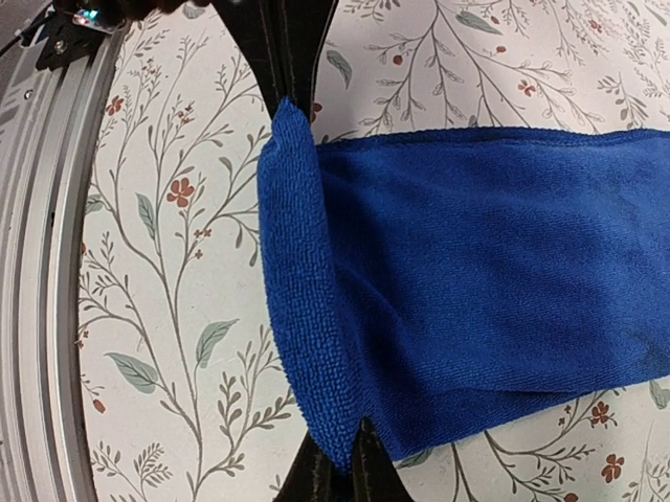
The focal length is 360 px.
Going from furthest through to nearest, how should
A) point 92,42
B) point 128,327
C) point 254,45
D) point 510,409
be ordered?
point 92,42, point 128,327, point 510,409, point 254,45

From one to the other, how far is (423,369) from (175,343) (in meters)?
0.111

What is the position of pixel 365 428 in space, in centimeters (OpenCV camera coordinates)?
(0.7, 4.5, 8.2)

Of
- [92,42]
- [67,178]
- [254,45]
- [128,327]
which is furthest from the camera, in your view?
[92,42]

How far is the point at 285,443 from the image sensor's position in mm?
138

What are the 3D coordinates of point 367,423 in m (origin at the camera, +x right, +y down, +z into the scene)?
(0.008, 0.045, 0.085)

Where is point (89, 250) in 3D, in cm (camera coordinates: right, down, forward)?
(-13.6, 0.1, 16.5)

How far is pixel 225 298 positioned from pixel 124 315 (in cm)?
5.7

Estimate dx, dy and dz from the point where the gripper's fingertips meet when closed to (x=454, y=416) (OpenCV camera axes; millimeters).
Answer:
(47, 17, 37)

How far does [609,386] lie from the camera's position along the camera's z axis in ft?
0.412

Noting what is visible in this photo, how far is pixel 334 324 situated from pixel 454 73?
167 millimetres

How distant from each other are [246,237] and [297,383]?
93 millimetres

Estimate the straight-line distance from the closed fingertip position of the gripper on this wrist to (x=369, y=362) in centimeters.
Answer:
4.4

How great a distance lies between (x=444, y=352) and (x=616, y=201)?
126 millimetres

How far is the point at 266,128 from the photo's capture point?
0.176 meters

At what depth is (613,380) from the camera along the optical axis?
0.125 m

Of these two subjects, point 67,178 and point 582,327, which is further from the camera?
point 67,178

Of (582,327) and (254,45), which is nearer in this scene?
(254,45)

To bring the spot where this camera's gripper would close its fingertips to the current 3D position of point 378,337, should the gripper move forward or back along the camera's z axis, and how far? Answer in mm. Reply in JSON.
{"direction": "forward", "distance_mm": 44}

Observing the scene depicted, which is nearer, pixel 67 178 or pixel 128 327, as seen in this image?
pixel 128 327

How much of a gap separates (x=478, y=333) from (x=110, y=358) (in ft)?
0.576

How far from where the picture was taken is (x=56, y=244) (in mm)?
166

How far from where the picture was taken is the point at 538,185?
0.501 ft

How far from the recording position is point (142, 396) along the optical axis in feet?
0.475

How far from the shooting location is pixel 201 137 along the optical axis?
0.177 m

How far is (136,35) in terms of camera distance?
0.206 m

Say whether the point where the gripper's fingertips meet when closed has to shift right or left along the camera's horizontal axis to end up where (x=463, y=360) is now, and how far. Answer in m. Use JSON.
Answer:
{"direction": "right", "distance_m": 0.049}
